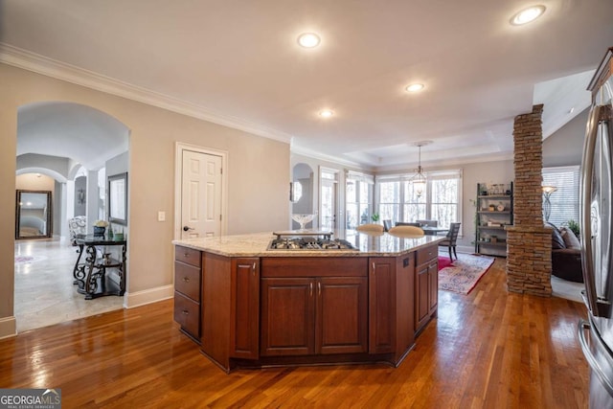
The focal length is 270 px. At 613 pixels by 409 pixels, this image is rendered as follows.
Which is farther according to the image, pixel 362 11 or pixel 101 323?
pixel 101 323

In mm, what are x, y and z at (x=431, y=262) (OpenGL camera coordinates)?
(1305, -610, -2812)

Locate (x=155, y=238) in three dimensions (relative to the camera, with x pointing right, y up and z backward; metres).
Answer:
(-1.98, -0.45, -3.53)

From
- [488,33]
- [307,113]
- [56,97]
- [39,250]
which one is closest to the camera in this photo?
[488,33]

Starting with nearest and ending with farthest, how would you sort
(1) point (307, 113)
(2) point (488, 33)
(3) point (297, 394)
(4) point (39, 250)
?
(3) point (297, 394) < (2) point (488, 33) < (1) point (307, 113) < (4) point (39, 250)

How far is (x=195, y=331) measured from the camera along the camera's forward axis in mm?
2373

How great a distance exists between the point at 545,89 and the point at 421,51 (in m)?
2.46

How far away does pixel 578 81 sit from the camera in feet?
13.1

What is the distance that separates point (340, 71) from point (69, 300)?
4.42m

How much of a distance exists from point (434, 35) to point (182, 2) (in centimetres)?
198

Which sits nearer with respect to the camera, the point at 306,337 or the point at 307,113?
the point at 306,337

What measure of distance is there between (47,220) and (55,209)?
492mm

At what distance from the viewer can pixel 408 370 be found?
2086 millimetres

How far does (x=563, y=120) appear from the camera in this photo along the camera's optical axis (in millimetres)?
6047

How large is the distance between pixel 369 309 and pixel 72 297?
3976mm

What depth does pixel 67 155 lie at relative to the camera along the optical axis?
6480 millimetres

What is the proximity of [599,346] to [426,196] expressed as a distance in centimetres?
779

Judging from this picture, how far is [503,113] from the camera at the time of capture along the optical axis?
4.07 m

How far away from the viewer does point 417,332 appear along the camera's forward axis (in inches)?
102

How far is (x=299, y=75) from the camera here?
9.70 feet

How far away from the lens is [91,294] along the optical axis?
3.63m

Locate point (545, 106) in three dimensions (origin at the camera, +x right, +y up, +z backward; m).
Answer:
(3.85, 1.58, -4.34)
